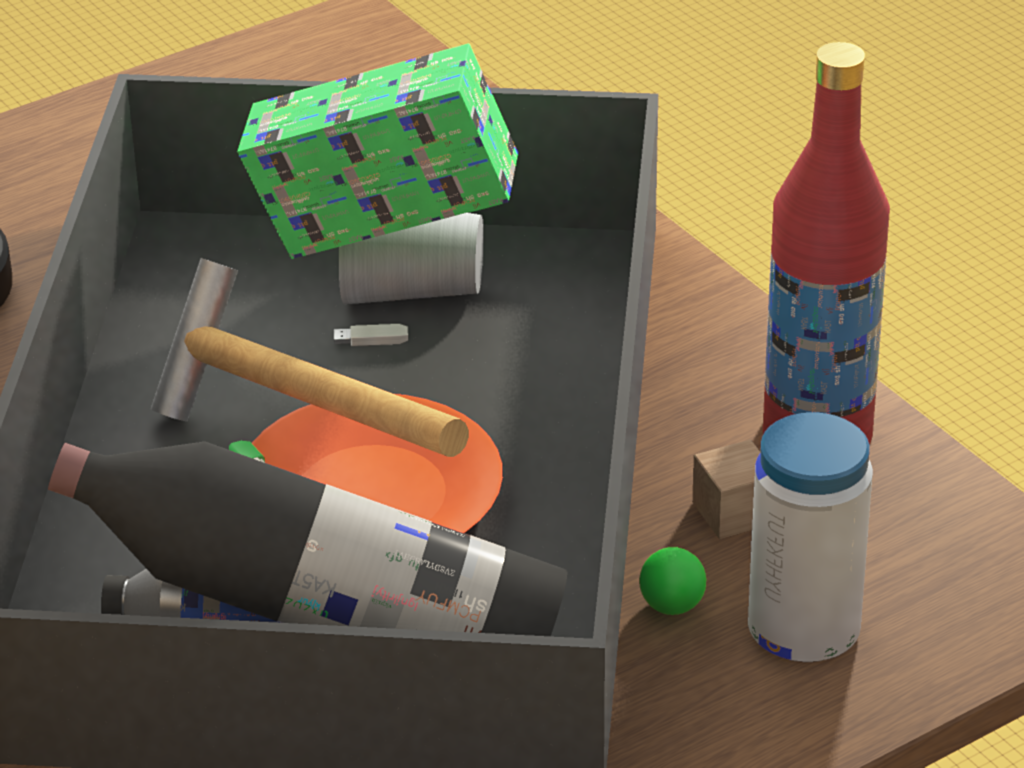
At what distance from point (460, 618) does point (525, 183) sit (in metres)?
0.550

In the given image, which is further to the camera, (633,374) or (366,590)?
(633,374)

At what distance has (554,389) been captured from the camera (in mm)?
2121

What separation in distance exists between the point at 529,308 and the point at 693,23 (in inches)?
73.99

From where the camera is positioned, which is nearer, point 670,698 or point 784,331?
point 670,698

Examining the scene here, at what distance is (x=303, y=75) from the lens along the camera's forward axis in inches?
96.99

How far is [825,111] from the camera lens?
6.279ft

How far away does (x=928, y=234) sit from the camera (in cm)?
361.7

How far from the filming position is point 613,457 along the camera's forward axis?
6.144 ft

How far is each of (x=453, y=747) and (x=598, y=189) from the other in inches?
23.40

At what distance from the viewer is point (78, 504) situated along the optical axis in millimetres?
2027

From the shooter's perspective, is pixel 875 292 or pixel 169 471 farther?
pixel 875 292

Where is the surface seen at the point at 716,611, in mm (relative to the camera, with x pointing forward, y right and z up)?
(1938, 131, -146)

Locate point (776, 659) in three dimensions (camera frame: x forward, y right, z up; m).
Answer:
(1.901, 0.166, -0.173)

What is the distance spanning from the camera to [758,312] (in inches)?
86.43

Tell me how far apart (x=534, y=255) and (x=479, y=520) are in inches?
12.14

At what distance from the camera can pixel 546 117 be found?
2221mm
